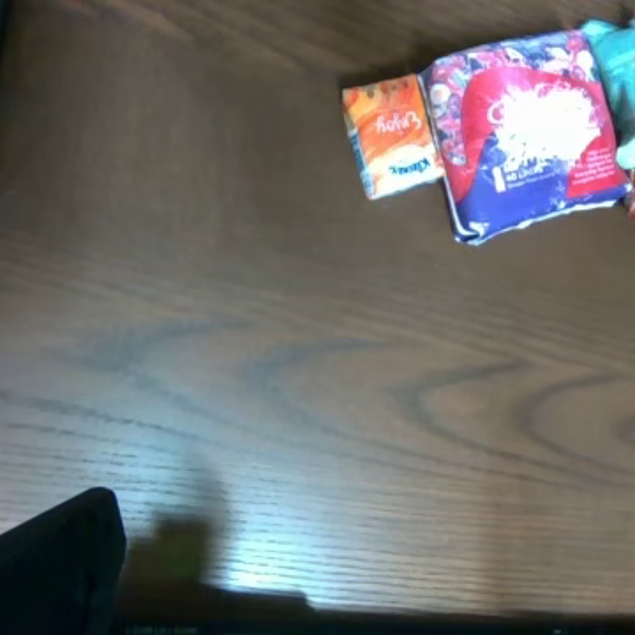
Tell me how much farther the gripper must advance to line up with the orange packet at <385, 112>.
It's 0.336 meters.
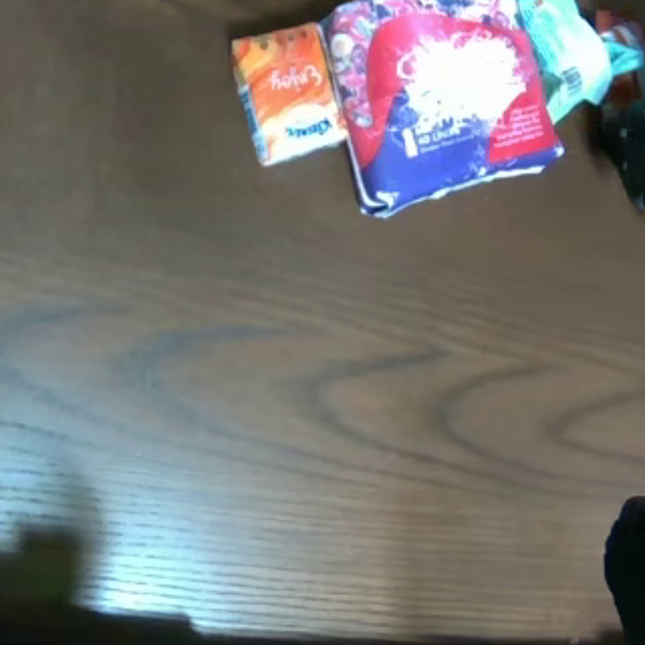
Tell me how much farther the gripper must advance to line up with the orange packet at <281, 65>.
It's 0.336 meters.
